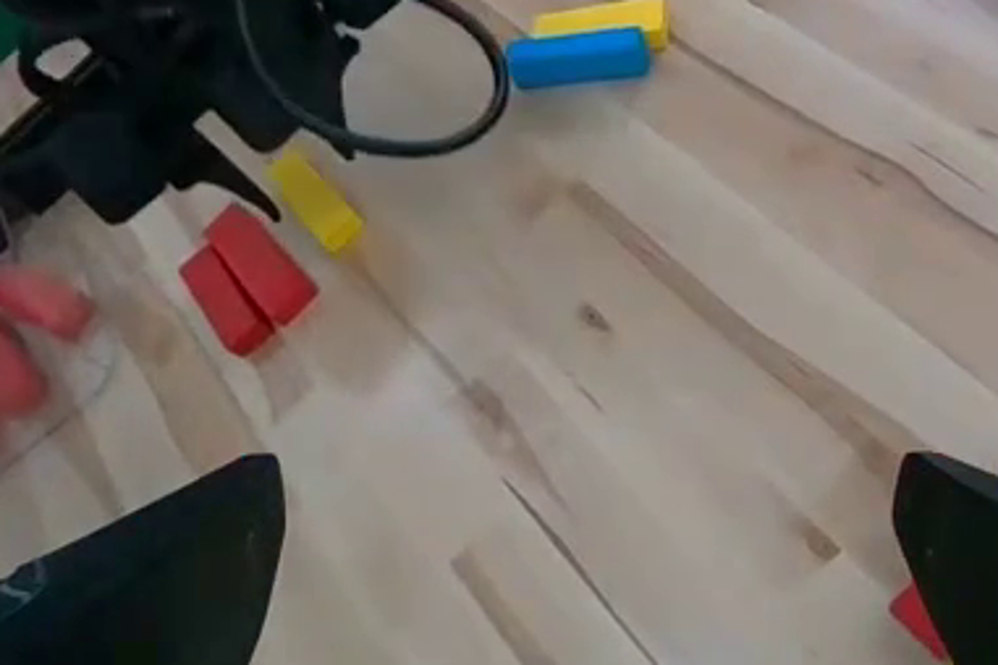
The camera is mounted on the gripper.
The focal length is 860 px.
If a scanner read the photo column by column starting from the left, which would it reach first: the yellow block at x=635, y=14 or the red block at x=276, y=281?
The red block.
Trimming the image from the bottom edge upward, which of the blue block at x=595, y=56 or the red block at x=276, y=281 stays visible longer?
The blue block.
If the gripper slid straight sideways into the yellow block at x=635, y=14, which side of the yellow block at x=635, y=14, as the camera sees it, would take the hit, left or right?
Left.
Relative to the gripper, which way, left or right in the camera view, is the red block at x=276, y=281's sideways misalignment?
Left.
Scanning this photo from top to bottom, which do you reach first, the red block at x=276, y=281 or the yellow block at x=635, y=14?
The yellow block.
